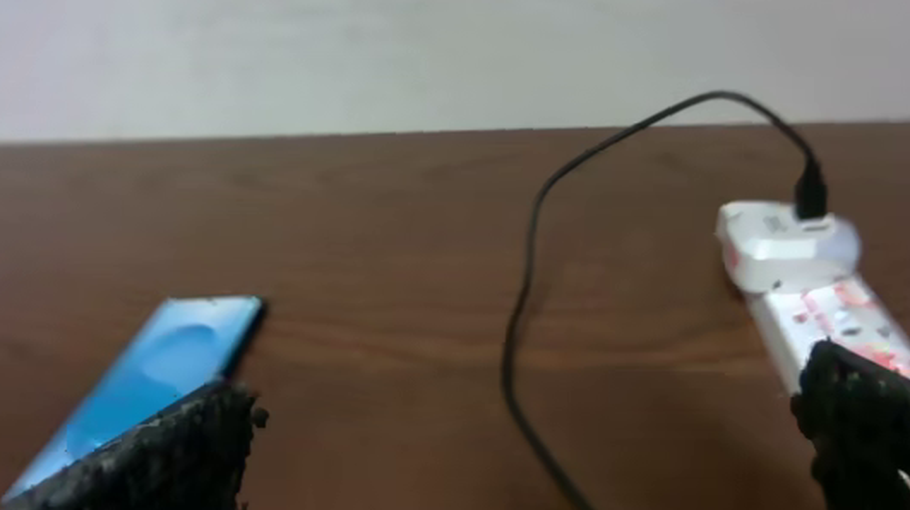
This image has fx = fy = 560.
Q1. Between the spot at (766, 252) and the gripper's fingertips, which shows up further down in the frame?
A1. The gripper's fingertips

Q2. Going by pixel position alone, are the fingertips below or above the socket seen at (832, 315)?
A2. Below

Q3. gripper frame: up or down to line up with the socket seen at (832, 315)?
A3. Down

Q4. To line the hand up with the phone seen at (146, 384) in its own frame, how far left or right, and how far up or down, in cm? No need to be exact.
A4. Left by 21 cm, down by 15 cm

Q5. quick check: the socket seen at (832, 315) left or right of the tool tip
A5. Right

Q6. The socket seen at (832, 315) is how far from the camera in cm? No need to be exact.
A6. Around 30 cm

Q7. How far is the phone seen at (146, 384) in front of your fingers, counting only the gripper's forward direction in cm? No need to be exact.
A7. Around 17 cm

